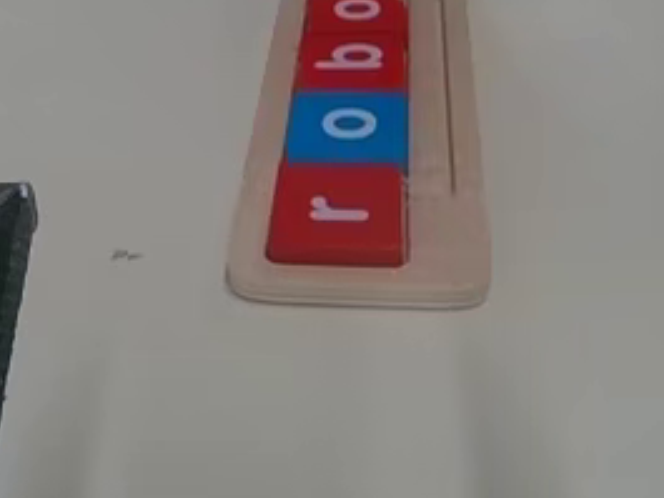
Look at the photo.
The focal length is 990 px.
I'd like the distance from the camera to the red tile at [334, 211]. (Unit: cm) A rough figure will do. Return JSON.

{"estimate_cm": 25}

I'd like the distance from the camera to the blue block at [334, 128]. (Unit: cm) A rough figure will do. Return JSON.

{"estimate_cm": 27}

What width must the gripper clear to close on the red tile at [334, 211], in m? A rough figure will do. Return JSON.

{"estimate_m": 0.03}

